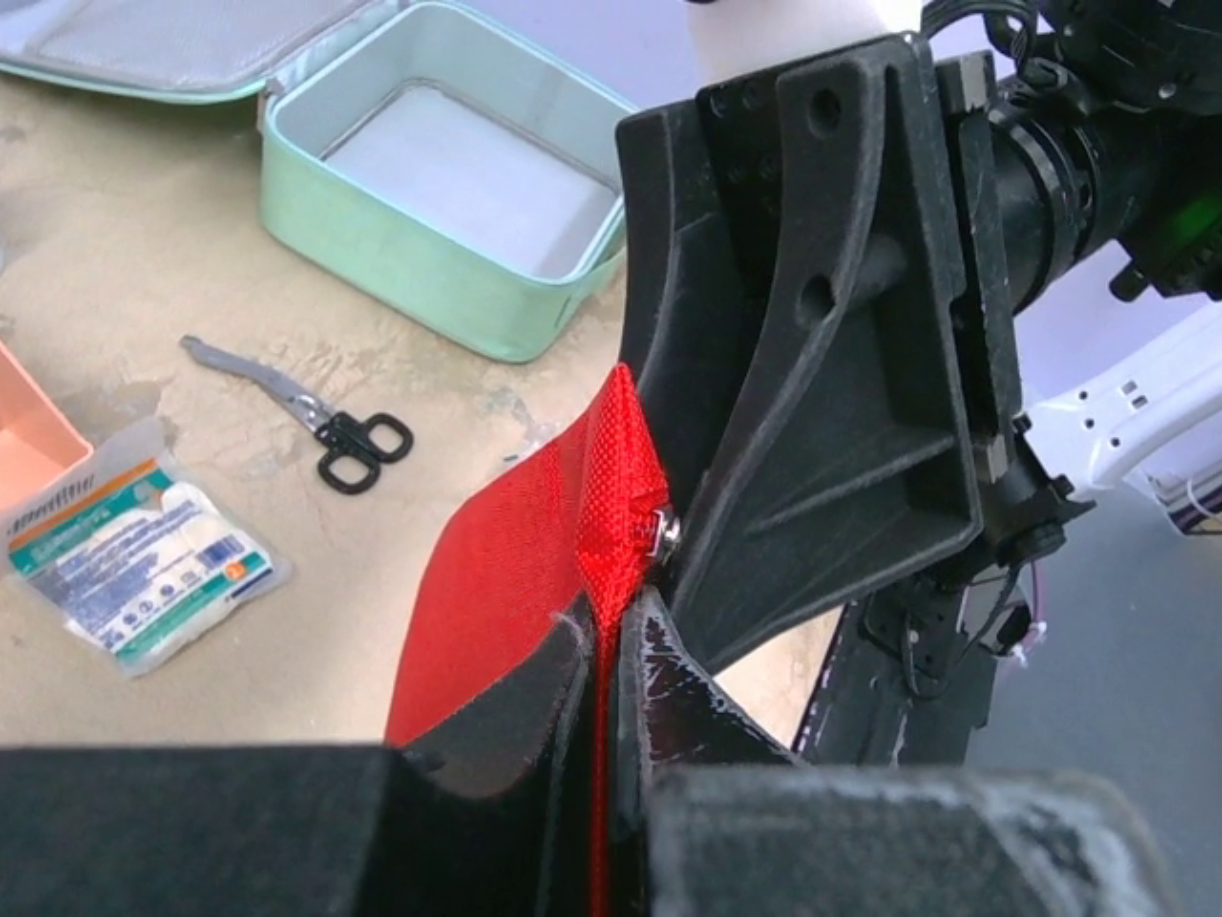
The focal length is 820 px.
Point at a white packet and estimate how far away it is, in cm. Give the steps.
Position in the image: (121, 545)
Endpoints: (77, 469), (191, 639)
Span in pixels = √((191 - 77)² + (639 - 469)²) = 205 px
Physical span ≈ 10.0 cm
Depth = focal length · physical span / span in pixels = 820 · 10.0 / 205 = 40.0 cm
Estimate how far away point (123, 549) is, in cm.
40.4
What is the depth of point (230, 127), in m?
0.595
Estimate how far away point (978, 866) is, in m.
0.031
